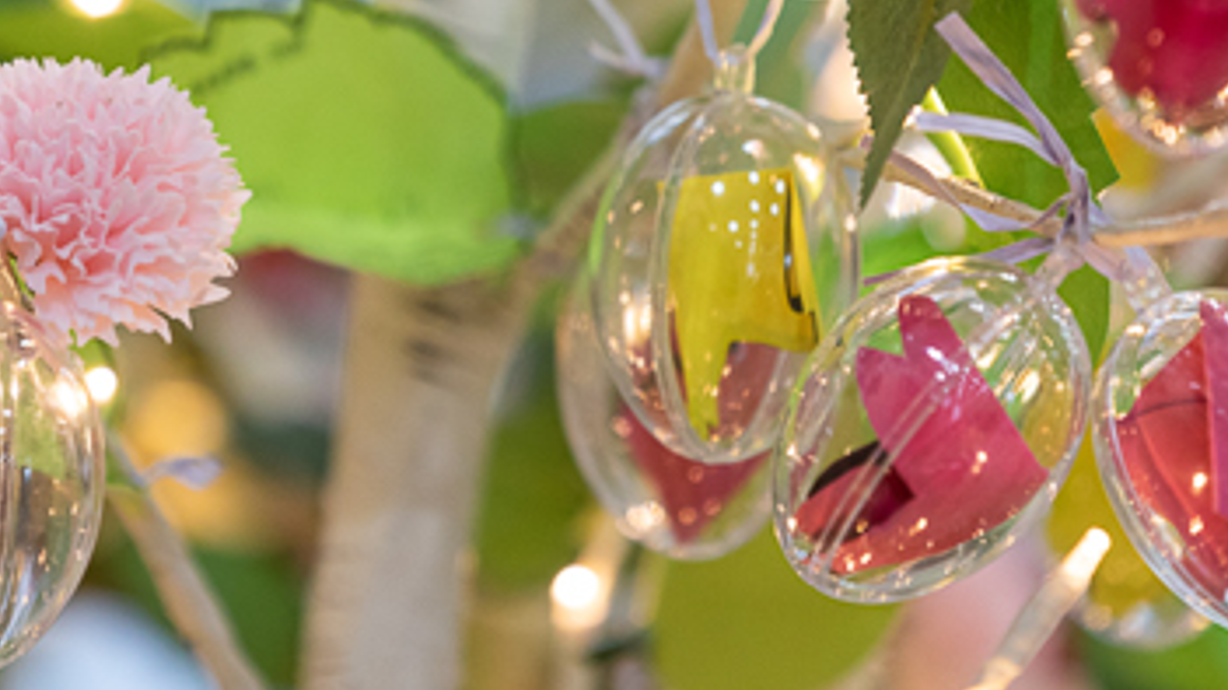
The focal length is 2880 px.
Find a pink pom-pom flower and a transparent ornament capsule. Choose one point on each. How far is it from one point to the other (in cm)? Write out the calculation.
Pink pom-pom flower: pixel (99, 194), depth ≈ 45.0 cm
Transparent ornament capsule: pixel (718, 267), depth ≈ 46.8 cm
Offset in the image plane ≈ 9.9 cm
Depth offset = 46.8 − 45.0 = 1.8 cm
Total distance = √(offset in the image plane² + depth offset²) = √(9.9² + 1.8²) = 10.1 cm
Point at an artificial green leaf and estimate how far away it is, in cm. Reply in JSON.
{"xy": [358, 138], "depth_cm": 55.5}
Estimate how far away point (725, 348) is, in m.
0.472
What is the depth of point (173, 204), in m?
0.454
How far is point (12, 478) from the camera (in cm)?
44.0
